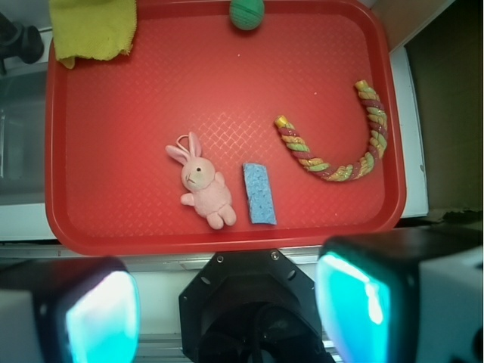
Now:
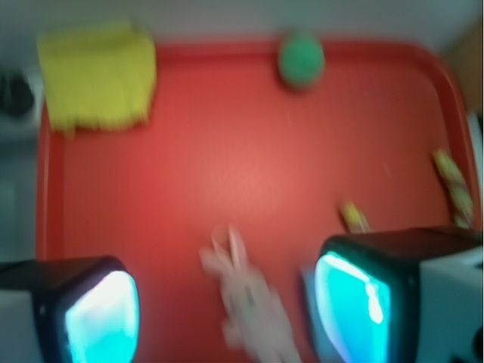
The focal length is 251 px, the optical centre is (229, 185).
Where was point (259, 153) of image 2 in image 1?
[215, 80]
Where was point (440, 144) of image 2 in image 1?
[364, 76]
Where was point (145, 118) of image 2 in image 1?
[128, 54]
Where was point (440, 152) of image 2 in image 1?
[362, 81]
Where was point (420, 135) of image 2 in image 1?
[346, 69]
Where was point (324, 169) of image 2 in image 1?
[265, 92]
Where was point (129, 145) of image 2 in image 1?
[116, 74]
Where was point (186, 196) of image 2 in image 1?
[158, 111]
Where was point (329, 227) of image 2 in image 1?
[267, 136]
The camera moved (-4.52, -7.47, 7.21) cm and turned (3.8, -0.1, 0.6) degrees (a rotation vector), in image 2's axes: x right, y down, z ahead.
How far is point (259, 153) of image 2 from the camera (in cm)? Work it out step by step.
Same point in image 1: (215, 80)
Lens distortion: small
With the camera's turn undone = (215, 80) rotated by (-3.8, 0.1, -0.6) degrees = (215, 99)
Parallax in y = 99 - 153 = -54 px
Pixels from centre = 99 - 185 = -86 px
Depth = (focal length * move down - pixels from centre * move ahead) / parallax = (251 * (-7.47) - (-86) * 7.21) / (-54) = (-1874.97 - (-620.06)) / (-54) = -1254.91 / (-54) = 23.2 cm
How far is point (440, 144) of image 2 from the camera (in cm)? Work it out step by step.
Same point in image 1: (364, 76)
Lens distortion: too large to triangulate
Estimated depth ~ 23.2 cm
